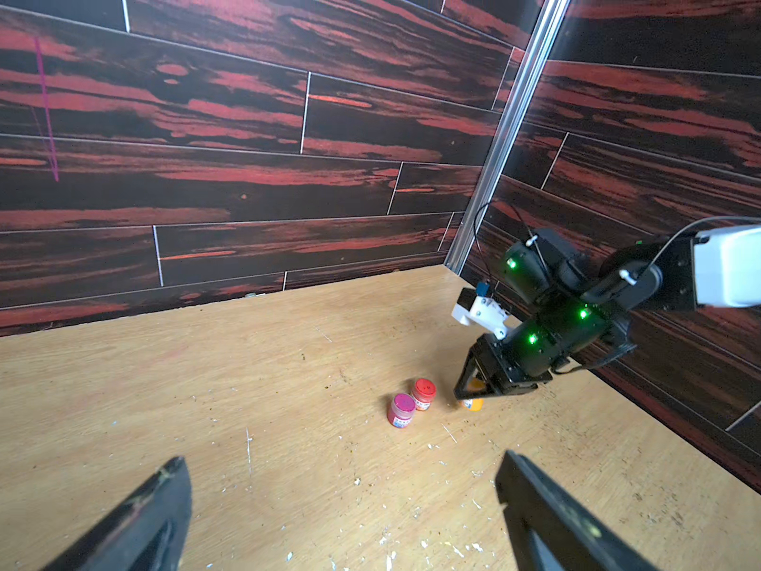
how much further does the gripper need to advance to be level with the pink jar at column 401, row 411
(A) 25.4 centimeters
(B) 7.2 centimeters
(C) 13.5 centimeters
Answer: A
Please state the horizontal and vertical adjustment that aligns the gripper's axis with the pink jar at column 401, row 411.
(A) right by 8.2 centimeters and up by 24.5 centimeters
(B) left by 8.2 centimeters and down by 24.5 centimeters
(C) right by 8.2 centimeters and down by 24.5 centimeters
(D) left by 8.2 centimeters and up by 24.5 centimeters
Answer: C
